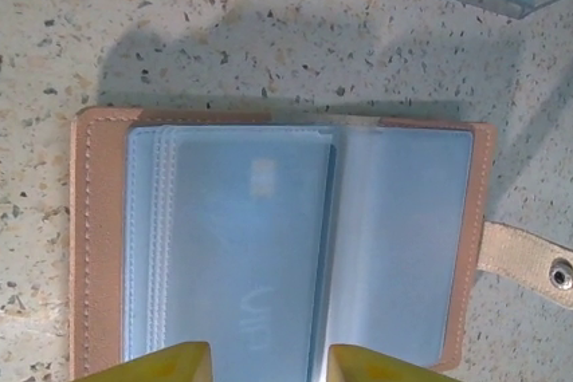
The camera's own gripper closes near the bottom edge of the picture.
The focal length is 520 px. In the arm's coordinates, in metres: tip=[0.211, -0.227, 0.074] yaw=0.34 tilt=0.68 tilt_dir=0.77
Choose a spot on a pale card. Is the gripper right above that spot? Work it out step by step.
Pale card: at (235, 248)
Spot straight below the gripper: (146, 276)
Error right in the image ≈ 0.026 m
Error up in the image ≈ 0.004 m
Image right, in the arm's axes = (cos(yaw), sin(yaw)) = (cos(0.34), sin(0.34)) = (0.943, 0.333)
Image up, in the arm's axes = (-sin(yaw), cos(yaw)) = (-0.333, 0.943)
Move = error right × image right + error up × image up = 0.026 × (0.943, 0.333) + 0.004 × (-0.333, 0.943) = (0.023, 0.012) m
Goal = tip + move = (0.211, -0.227) + (0.023, 0.012) = (0.234, -0.215) m
Length of the move = √(0.023² + 0.012²) = 0.026 m
Lined up (within 0.02 m)? 0.026 ≥ 0.02, so no
